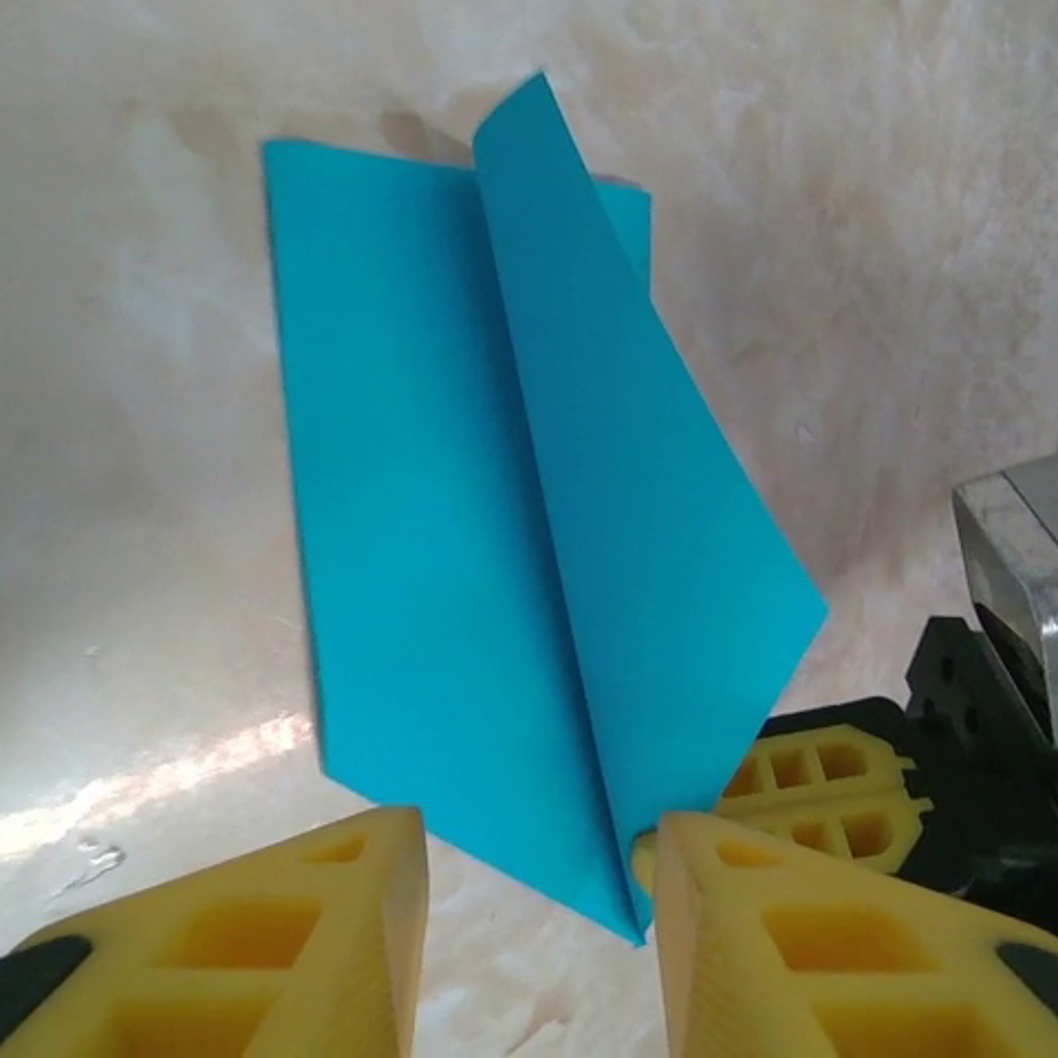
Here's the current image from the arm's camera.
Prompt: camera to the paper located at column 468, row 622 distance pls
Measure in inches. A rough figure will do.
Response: approx. 7in

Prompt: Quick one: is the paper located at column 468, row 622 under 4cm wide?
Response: no

